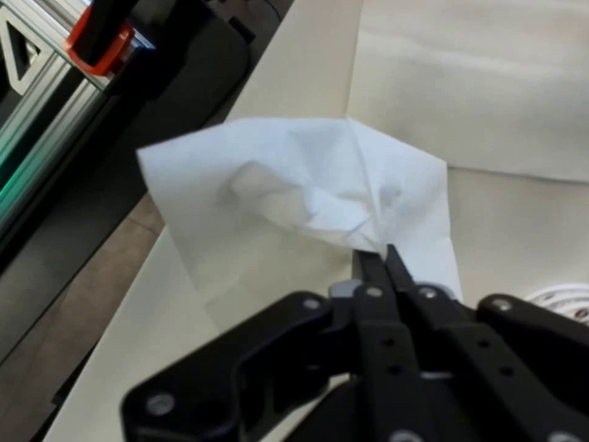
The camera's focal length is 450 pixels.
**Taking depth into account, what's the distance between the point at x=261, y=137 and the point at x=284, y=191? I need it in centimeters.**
Around 2 cm, point to point.

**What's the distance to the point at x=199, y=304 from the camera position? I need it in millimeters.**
Roughly 263 mm from the viewpoint.

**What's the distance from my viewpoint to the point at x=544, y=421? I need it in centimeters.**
About 7 cm from the camera.

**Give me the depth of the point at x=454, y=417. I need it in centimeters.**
I'd estimate 9 cm.

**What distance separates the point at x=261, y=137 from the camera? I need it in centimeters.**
15 cm, roughly.

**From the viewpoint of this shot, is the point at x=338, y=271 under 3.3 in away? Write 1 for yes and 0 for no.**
0

